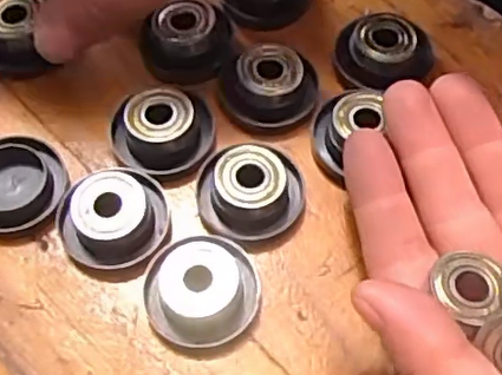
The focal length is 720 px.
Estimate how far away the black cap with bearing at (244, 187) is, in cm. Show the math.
Endpoints: (196, 194), (304, 194)
Real size ≈ 3.3 cm
Size in the image = 304 - 196 = 108 px
Depth = focal length · real size / size in the image = 720 · 3.3 / 108 = 22.0 cm
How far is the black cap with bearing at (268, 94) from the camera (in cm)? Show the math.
Endpoints: (217, 89), (319, 89)
Real size ≈ 3.3 cm
Size in the image = 319 - 217 = 102 px
Depth = focal length · real size / size in the image = 720 · 3.3 / 102 = 23.3 cm
